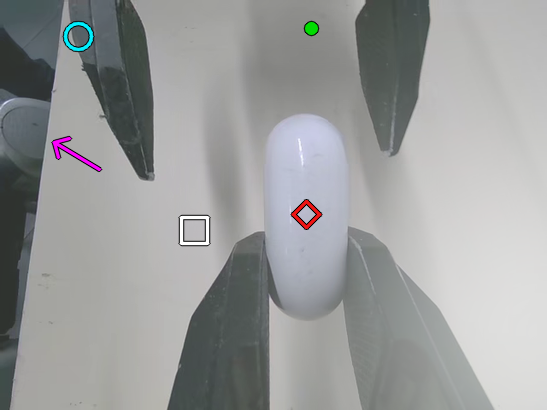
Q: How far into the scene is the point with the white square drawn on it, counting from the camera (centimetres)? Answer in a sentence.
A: From the viewpoint of this photo, the point with the white square drawn on it is 17.5 cm away.
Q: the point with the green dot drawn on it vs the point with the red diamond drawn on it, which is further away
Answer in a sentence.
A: For the point with the green dot drawn on it versus the point with the red diamond drawn on it, the deeper object is the point with the green dot drawn on it.
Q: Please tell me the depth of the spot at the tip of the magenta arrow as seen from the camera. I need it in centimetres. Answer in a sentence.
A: The spot at the tip of the magenta arrow appears at a camera distance of 19.2 cm.
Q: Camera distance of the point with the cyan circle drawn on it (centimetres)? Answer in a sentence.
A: The distance from the camera to the point with the cyan circle drawn on it is 8.8 cm.
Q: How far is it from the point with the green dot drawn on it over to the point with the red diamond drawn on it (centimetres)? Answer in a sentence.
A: The actual distance between the point with the green dot drawn on it and the point with the red diamond drawn on it is close to 17.6 cm.
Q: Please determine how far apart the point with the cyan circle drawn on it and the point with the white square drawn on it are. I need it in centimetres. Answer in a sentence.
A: Between the point with the cyan circle drawn on it and the point with the white square drawn on it, the distance is 10.5 cm.
